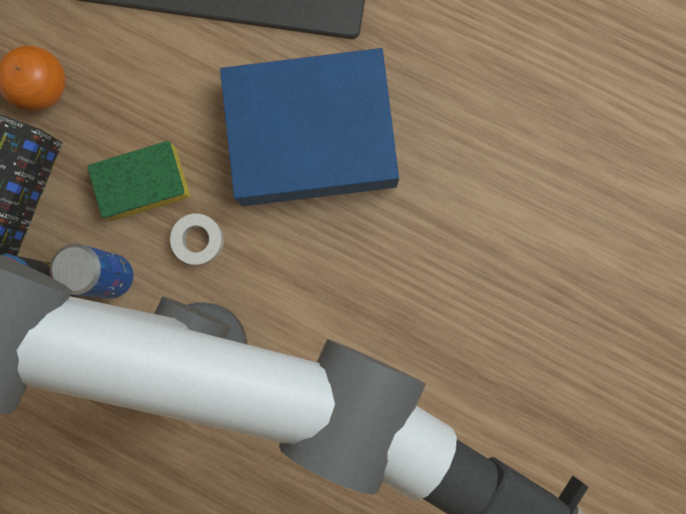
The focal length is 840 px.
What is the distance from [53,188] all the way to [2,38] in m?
0.198

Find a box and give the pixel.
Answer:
[309, 127]

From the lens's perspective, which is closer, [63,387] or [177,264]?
[63,387]

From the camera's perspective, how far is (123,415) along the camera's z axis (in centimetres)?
98.3

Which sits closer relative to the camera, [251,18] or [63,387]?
[63,387]

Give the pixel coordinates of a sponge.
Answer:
(138,181)

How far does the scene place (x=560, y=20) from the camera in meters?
1.009

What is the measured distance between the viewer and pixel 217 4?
100.7 cm

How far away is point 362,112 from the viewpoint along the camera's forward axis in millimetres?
940

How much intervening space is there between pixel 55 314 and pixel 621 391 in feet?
2.252

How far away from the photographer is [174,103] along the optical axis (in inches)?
39.81

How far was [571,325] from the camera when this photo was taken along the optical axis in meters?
0.980

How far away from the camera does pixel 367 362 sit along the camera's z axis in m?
0.558

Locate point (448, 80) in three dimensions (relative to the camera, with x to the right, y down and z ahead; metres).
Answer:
(0.126, -0.212, 1.006)

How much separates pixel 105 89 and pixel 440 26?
1.350 ft

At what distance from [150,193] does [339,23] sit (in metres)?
0.302

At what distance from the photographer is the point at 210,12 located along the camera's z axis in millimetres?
1007

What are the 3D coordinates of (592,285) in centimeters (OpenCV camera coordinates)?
(29.1, 3.4, 98.3)
